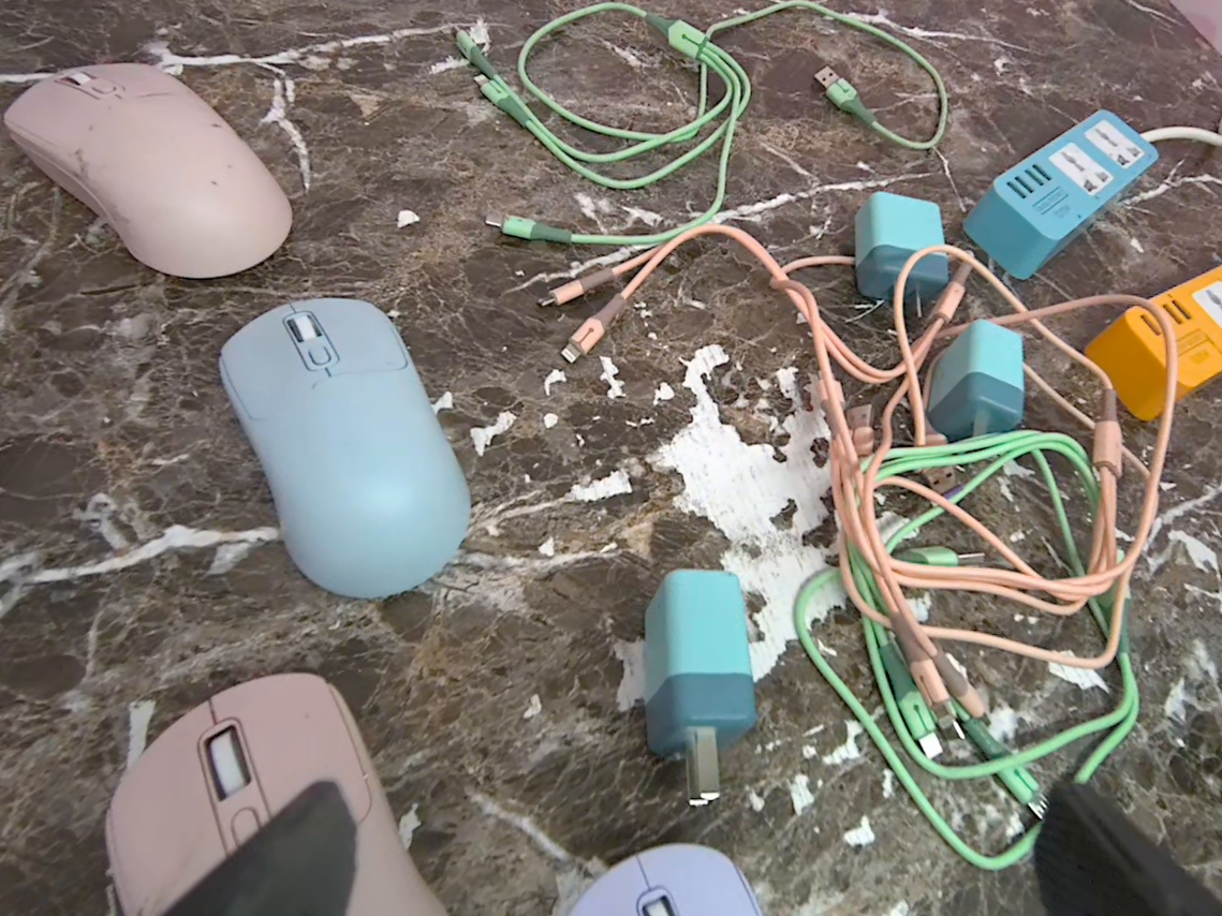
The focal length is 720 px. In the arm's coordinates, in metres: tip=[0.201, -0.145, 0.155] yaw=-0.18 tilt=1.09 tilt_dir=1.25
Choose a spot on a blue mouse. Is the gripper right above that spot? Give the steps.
Blue mouse: at (314, 370)
Where the gripper would land: (561, 887)
Error right in the image: about -0.099 m
Error up in the image: about 0.133 m
Image right, in the arm's axes = (cos(yaw), sin(yaw)) = (cos(-0.18), sin(-0.18)) = (0.984, -0.179)
Image up, in the arm's axes = (-sin(yaw), cos(yaw)) = (0.179, 0.984)
Move = error right * image right + error up * image up = -0.099 * (0.984, -0.179) + 0.133 * (0.179, 0.984) = (-0.074, 0.149) m
Target = tip + move = (0.201, -0.145) + (-0.074, 0.149) = (0.127, 0.004) m
Distance to move = sqrt((-0.074)^2 + 0.149^2) = 0.166 m
Lined up (within 0.02 m)? 0.166 >= 0.02, so no
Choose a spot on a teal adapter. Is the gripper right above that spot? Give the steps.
Teal adapter: at (701, 678)
Where the gripper would land: (561, 887)
Error right in the image: about 0.031 m
Error up in the image: about 0.048 m
Image right, in the arm's axes = (cos(yaw), sin(yaw)) = (cos(-0.18), sin(-0.18)) = (0.984, -0.179)
Image up, in the arm's axes = (-sin(yaw), cos(yaw)) = (0.179, 0.984)
Move = error right * image right + error up * image up = 0.031 * (0.984, -0.179) + 0.048 * (0.179, 0.984) = (0.039, 0.042) m
Target = tip + move = (0.201, -0.145) + (0.039, 0.042) = (0.240, -0.103) m
Distance to move = sqrt(0.039^2 + 0.042^2) = 0.057 m
Lined up (within 0.02 m)? 0.057 >= 0.02, so no
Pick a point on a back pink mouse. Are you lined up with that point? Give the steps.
Back pink mouse: at (114, 129)
Where the gripper would land: (561, 887)
Error right in the image: about -0.190 m
Error up in the image: about 0.218 m
Image right, in the arm's axes = (cos(yaw), sin(yaw)) = (cos(-0.18), sin(-0.18)) = (0.984, -0.179)
Image up, in the arm's axes = (-sin(yaw), cos(yaw)) = (0.179, 0.984)
Move = error right * image right + error up * image up = -0.190 * (0.984, -0.179) + 0.218 * (0.179, 0.984) = (-0.148, 0.249) m
Target = tip + move = (0.201, -0.145) + (-0.148, 0.249) = (0.053, 0.104) m
Distance to move = sqrt((-0.148)^2 + 0.249^2) = 0.290 m
Lined up (within 0.02 m)? 0.290 >= 0.02, so no
